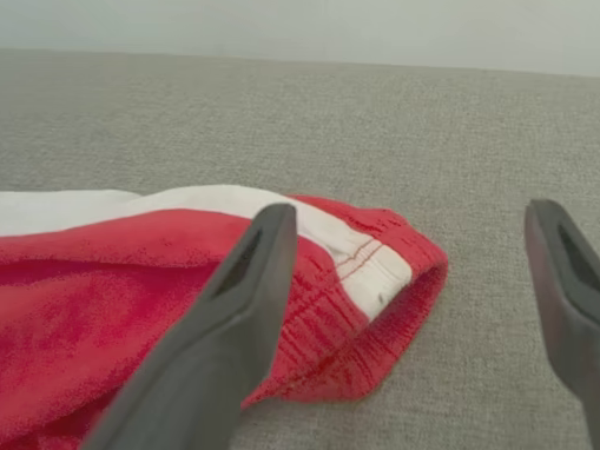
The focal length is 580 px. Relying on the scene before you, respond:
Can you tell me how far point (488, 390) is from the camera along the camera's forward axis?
0.18 metres

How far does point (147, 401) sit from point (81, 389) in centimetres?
9.9

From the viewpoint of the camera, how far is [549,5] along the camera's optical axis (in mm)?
475

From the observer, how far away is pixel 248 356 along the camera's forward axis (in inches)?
3.55

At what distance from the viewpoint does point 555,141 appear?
280mm

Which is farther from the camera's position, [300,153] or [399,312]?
[300,153]

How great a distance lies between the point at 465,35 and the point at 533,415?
42.9 centimetres

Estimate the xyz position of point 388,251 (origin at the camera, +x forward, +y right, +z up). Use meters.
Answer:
(0.175, 0.027, -0.008)

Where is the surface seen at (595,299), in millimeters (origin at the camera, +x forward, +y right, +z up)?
(79, 43, -11)

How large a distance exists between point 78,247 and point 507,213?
6.33 inches

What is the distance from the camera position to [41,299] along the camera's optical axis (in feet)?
0.59

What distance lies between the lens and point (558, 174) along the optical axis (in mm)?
255

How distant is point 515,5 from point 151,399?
510 mm

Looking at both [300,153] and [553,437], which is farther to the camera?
[300,153]

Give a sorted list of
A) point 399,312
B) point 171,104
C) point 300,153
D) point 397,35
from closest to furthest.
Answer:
1. point 399,312
2. point 300,153
3. point 171,104
4. point 397,35

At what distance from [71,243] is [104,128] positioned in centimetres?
16.9

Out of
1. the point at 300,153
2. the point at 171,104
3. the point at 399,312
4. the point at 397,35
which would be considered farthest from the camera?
the point at 397,35

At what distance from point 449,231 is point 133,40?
0.50 meters

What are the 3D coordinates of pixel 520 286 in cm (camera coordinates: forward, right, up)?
(20.6, 8.2, -2.3)

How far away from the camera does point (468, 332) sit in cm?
19.4

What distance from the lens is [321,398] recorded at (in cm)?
18.3

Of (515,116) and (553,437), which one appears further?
(515,116)

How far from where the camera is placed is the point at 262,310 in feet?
0.30
